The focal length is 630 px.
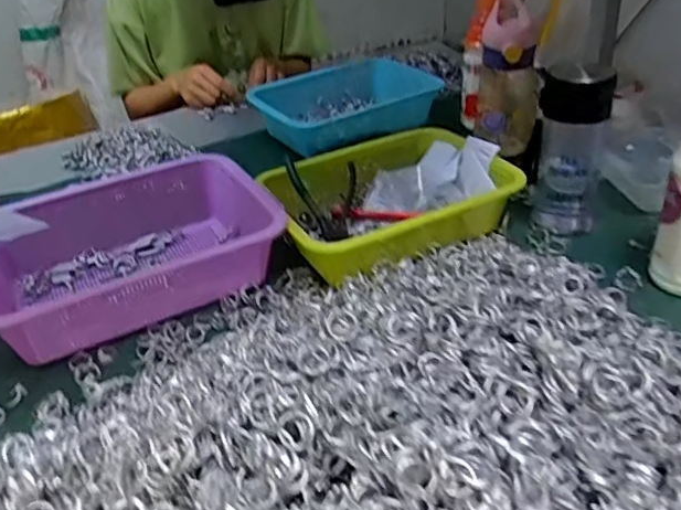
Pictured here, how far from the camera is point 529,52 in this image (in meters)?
0.79

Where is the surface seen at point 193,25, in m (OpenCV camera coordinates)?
(-0.279, -0.435, 1.194)

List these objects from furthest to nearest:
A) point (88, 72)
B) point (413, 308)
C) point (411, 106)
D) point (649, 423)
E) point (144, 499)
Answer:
point (88, 72) > point (411, 106) > point (413, 308) > point (649, 423) > point (144, 499)

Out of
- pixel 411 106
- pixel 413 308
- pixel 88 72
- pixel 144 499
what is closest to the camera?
pixel 144 499

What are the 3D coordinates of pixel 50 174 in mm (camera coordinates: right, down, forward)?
(-432, -119, 935)

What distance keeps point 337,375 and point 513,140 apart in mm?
600

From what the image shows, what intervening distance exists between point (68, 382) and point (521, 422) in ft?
1.31

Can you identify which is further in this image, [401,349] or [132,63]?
[132,63]

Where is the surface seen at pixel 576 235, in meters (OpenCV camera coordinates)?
(0.266, -0.022, 0.715)

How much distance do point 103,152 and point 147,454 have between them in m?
0.71

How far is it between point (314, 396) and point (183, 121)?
0.81 metres

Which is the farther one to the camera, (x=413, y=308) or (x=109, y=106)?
(x=109, y=106)

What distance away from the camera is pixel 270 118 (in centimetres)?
93.4

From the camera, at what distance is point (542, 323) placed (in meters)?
0.46

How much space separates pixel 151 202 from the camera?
33.55 inches

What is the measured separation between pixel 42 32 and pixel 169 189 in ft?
3.43

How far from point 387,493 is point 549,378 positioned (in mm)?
129

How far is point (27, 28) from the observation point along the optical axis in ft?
5.18

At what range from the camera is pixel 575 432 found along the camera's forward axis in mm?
382

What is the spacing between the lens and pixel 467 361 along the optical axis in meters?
0.41

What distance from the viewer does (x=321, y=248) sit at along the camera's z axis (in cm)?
60.0

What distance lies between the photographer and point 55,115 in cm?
152.8
